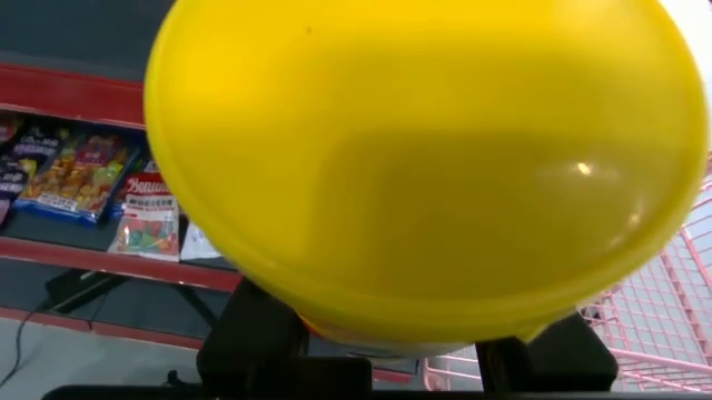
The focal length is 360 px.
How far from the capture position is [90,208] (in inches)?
26.48

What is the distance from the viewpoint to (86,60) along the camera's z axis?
12.46 inches

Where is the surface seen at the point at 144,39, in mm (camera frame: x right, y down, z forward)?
(-194, -152, 341)

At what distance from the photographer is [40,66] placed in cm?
31.3

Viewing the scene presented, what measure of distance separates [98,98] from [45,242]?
50.7 centimetres

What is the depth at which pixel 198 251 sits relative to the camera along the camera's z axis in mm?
663

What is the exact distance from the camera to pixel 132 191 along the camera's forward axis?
687 millimetres

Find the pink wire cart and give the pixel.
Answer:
(673,322)

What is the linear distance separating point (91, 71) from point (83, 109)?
0.116ft

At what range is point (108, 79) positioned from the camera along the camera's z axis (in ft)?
1.02

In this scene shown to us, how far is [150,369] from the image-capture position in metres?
1.03

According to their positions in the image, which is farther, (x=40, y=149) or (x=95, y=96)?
(x=40, y=149)

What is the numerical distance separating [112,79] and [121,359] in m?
1.02

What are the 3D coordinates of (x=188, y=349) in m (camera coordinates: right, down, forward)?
(-0.465, 0.422, 1.042)

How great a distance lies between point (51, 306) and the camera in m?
0.98

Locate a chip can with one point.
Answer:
(423, 167)

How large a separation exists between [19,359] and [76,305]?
0.824 feet

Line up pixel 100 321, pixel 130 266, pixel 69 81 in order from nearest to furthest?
1. pixel 69 81
2. pixel 130 266
3. pixel 100 321

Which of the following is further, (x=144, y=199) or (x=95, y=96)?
(x=144, y=199)
